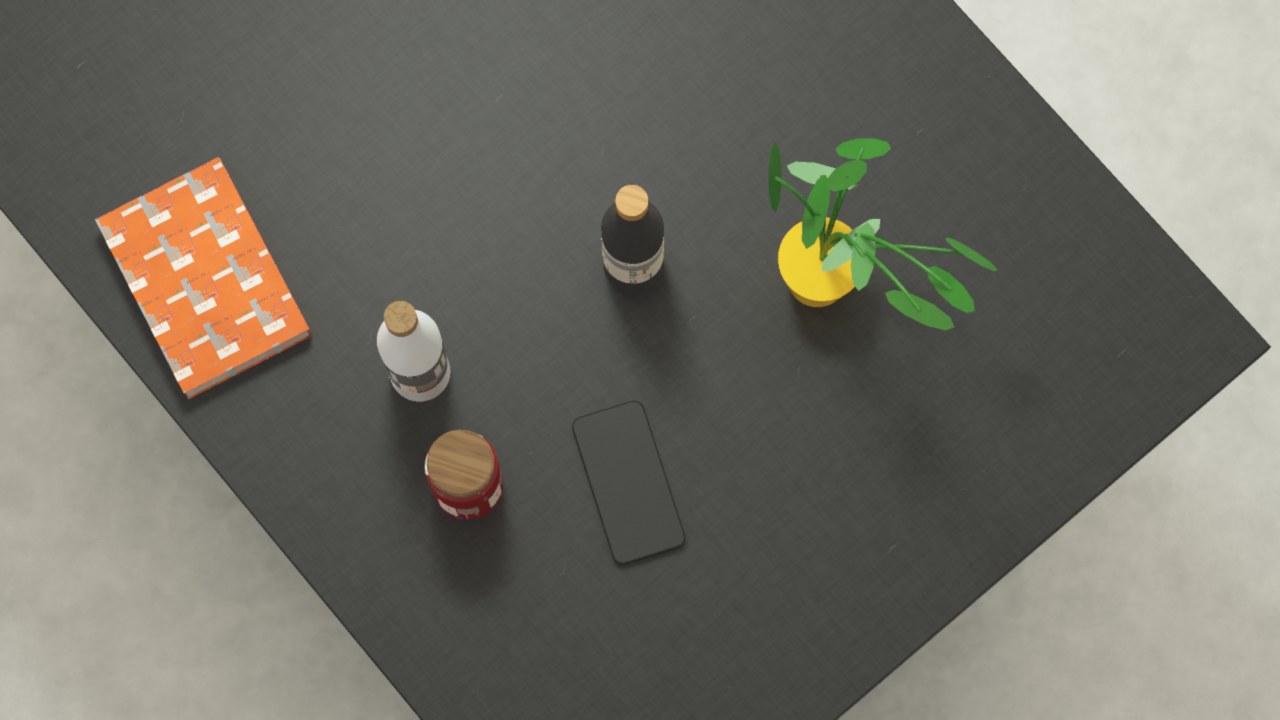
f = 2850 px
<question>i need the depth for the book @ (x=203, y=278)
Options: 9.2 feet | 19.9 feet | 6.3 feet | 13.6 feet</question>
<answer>9.2 feet</answer>
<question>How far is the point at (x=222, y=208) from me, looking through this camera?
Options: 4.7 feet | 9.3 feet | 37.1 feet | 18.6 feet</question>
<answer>9.3 feet</answer>
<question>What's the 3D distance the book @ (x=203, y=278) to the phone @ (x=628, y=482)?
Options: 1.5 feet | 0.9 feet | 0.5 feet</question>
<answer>1.5 feet</answer>
